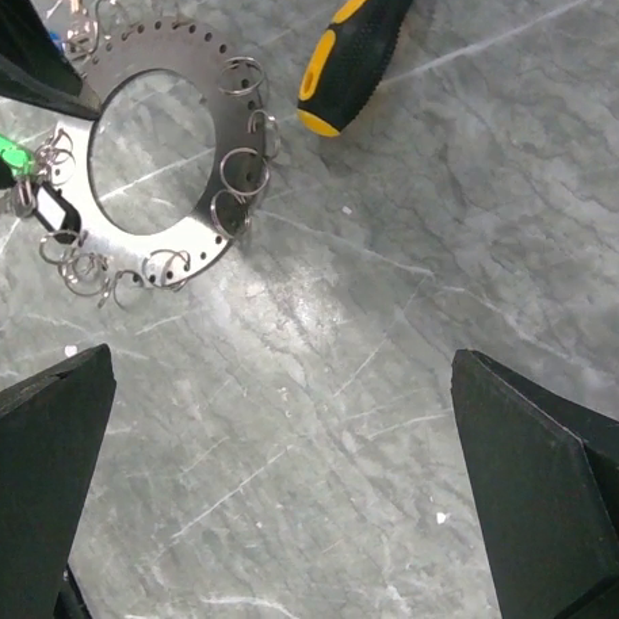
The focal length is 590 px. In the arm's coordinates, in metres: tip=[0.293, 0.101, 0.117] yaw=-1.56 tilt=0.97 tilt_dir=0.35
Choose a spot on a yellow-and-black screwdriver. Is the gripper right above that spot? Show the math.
Yellow-and-black screwdriver: at (347, 67)
Spot straight below the gripper: (406, 341)
Offset right in the image ≈ -0.015 m
Offset up in the image ≈ 0.107 m
Image right, in the arm's axes = (cos(yaw), sin(yaw)) = (cos(-1.56), sin(-1.56)) = (0.011, -1.000)
Image up, in the arm's axes = (-sin(yaw), cos(yaw)) = (1.000, 0.011)
Move = offset right * image right + offset up * image up = -0.015 * (0.011, -1.000) + 0.107 * (1.000, 0.011) = (0.107, 0.016) m
Target = tip + move = (0.293, 0.101) + (0.107, 0.016) = (0.400, 0.117) m
Length of the move = sqrt(0.107^2 + 0.016^2) = 0.108 m
Lined up (within 0.02 m)? 0.108 >= 0.02, so no
